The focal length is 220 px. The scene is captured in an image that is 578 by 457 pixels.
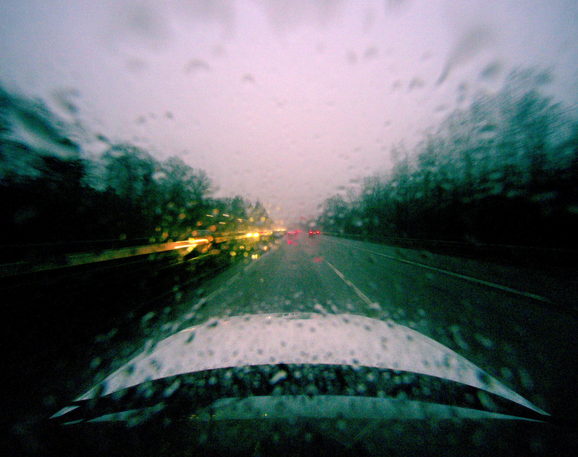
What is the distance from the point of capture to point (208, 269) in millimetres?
7892

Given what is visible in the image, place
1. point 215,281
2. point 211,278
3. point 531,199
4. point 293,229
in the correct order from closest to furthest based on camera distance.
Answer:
1. point 215,281
2. point 211,278
3. point 531,199
4. point 293,229

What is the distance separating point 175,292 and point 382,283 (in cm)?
544

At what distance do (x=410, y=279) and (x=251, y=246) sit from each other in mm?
13185

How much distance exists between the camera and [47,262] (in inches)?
151

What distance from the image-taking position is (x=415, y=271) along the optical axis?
7.96 metres

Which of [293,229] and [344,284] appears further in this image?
[293,229]

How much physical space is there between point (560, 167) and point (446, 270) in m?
30.9

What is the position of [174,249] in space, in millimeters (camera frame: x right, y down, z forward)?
(-4033, 728, 7878)

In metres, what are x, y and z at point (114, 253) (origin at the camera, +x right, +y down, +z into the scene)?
(-3.95, 0.56, 5.08)

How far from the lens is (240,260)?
11622mm

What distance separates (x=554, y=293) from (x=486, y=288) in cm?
134

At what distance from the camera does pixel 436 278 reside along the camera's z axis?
6.81 m

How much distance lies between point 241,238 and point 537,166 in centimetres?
5603

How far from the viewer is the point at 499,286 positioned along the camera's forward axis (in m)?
5.87

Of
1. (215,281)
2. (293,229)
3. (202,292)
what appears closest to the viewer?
(202,292)

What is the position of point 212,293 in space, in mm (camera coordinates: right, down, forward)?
(-1897, 1581, 5489)

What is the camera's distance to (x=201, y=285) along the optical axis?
6441 millimetres

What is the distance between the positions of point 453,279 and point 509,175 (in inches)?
1448

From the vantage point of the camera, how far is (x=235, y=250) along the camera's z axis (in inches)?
534

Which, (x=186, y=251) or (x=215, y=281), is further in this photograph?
(x=186, y=251)

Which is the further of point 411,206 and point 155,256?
point 411,206

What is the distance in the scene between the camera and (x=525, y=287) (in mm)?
5758
